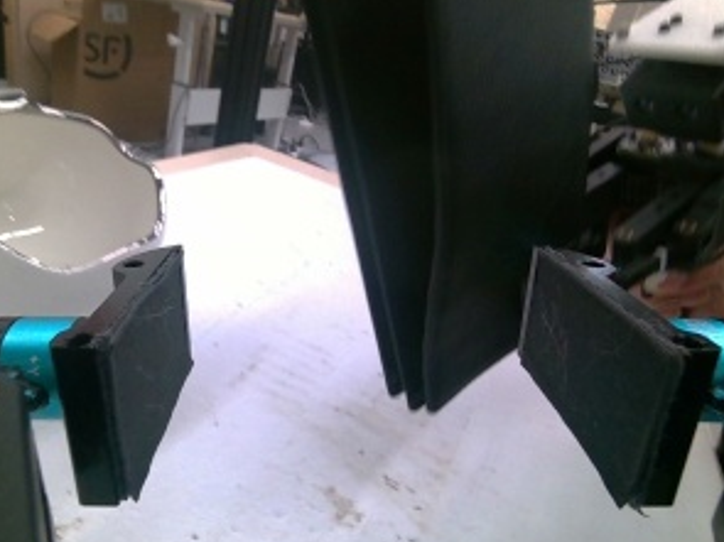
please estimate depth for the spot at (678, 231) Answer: 21.8 cm.
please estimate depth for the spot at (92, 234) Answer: 29.9 cm.
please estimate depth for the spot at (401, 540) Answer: 23.0 cm.
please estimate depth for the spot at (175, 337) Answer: 9.7 cm.
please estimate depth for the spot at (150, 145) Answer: 251.6 cm.
